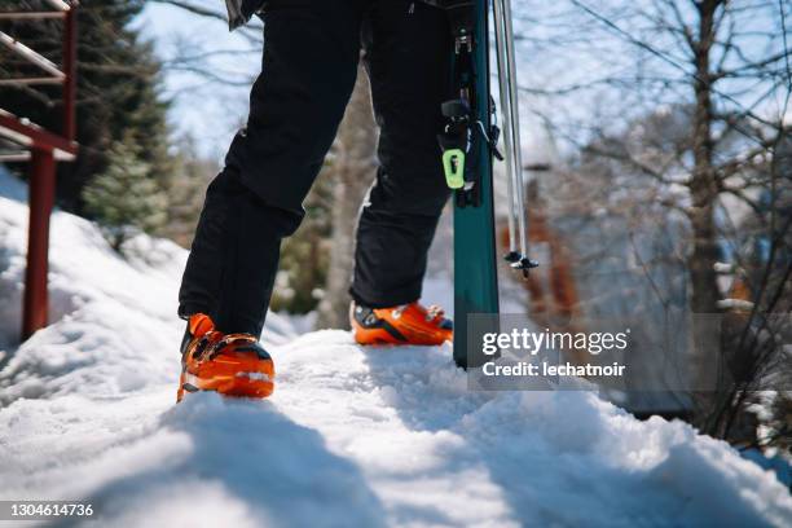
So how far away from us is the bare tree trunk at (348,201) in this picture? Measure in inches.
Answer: 178.8 inches
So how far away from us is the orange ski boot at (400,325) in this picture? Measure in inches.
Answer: 78.0 inches
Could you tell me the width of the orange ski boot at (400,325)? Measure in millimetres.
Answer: 113 millimetres
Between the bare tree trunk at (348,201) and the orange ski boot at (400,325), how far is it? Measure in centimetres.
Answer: 264.6 centimetres
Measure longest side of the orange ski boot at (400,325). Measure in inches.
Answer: 11.7 inches
